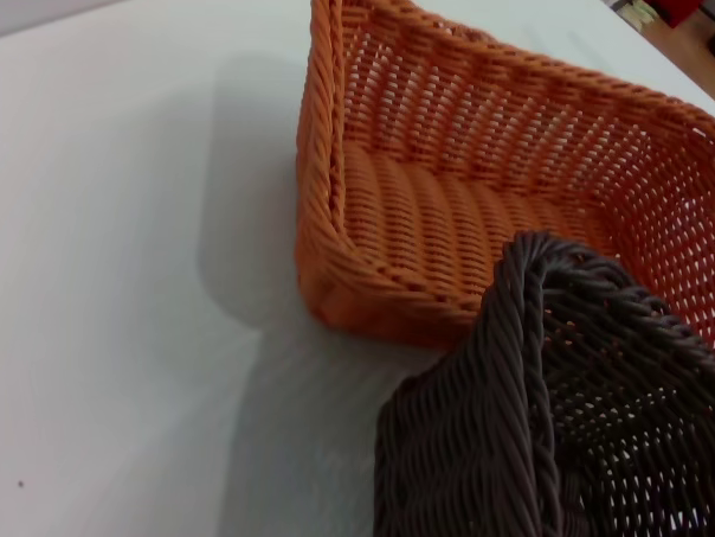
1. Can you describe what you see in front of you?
I see two woven baskets on a plain white surface, an orange one and a dark brown one closer to me. The part of the orange basket's inside that I can see looks empty. Soft shadows fall across the surface to the left of them.
2. The orange basket at [452, 204] vs the point at [278, 484], which is nearer the lens?
The point at [278, 484] sits closer.
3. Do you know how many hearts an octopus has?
An octopus has three hearts.
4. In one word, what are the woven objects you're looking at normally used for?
Storage
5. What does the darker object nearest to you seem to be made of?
It seems to be made of woven strands, possibly plastic or synthetic wicker.
6. Can you estimate how far the orange basket at [452, 204] is from the point at [462, 122] in inches?
Best guess: 2.0 inches.
